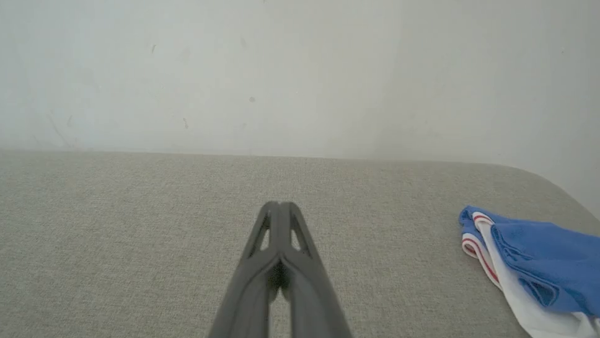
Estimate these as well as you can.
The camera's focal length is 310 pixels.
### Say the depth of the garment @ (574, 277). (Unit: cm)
approx. 21.5 cm

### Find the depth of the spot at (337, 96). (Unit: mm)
approx. 507 mm

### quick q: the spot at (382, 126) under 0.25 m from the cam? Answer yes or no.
no

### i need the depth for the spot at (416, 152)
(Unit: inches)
approx. 22.0 in

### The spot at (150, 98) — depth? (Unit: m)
approx. 0.518 m

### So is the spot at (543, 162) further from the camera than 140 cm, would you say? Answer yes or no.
no

